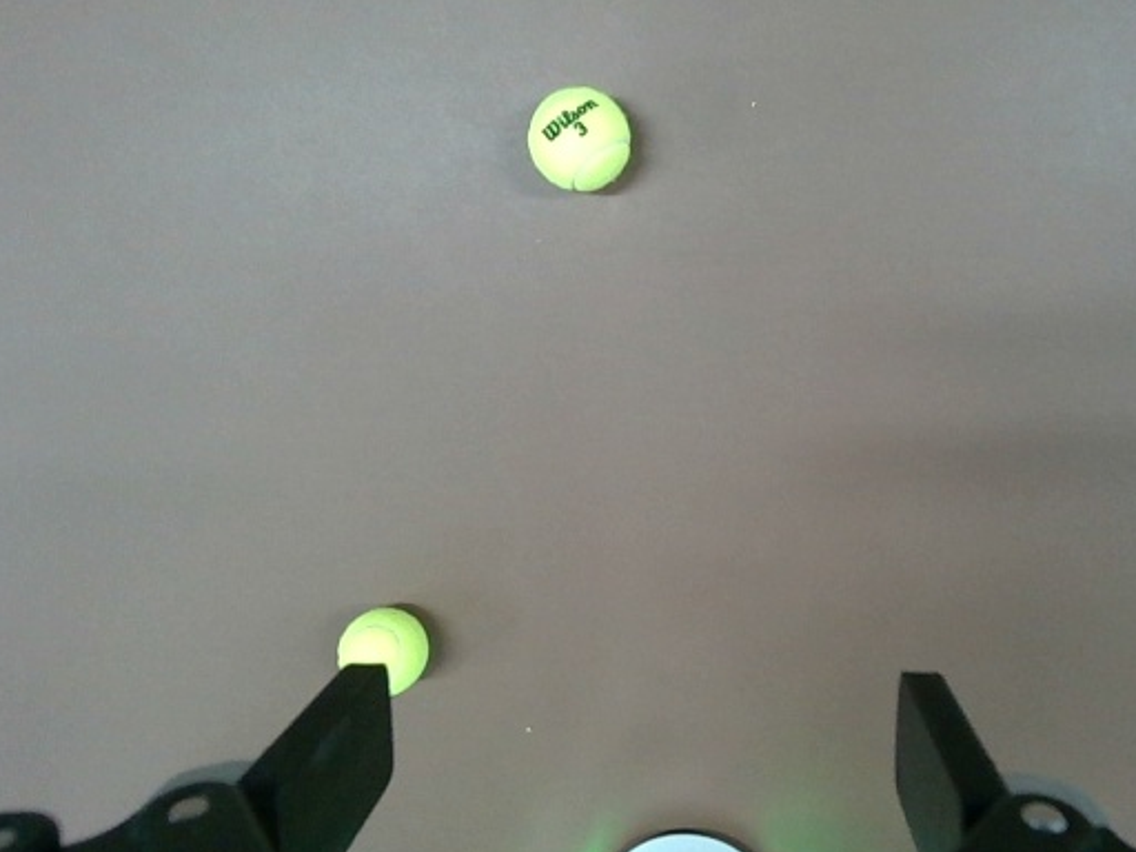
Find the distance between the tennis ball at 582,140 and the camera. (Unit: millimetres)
564
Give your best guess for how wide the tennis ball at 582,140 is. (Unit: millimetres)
66
